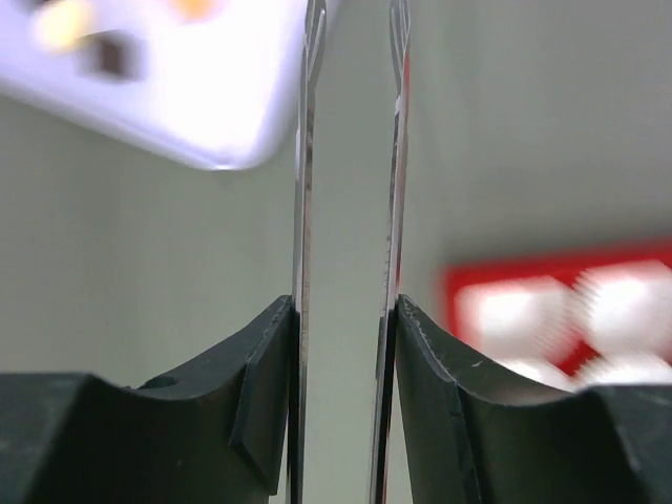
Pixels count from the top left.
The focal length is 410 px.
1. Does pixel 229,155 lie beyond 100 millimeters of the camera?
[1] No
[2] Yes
[2] Yes
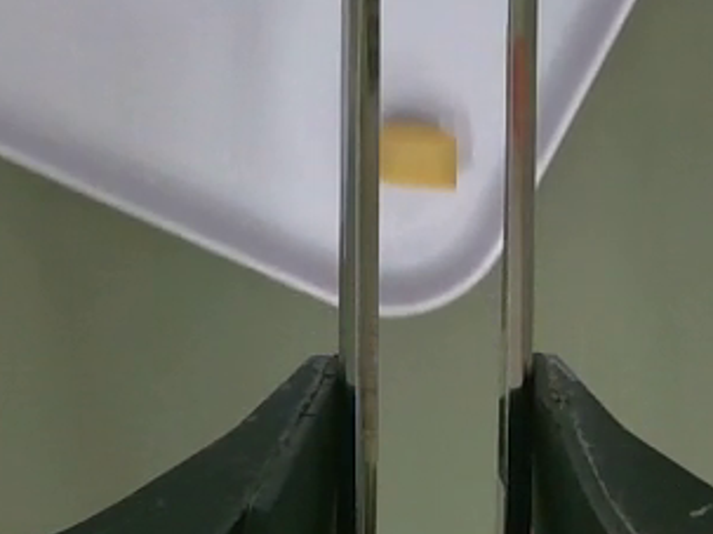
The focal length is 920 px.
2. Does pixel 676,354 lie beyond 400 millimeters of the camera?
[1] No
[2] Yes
[1] No
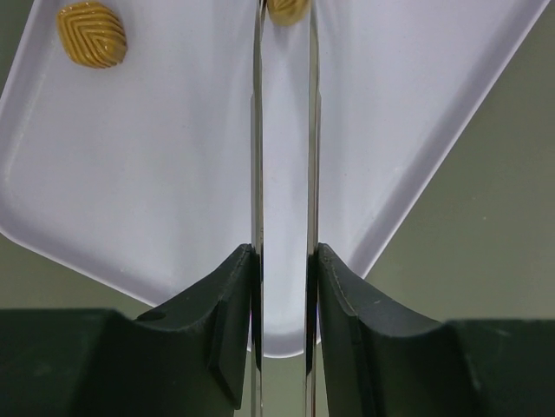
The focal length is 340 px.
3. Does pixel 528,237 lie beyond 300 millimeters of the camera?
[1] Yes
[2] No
[2] No
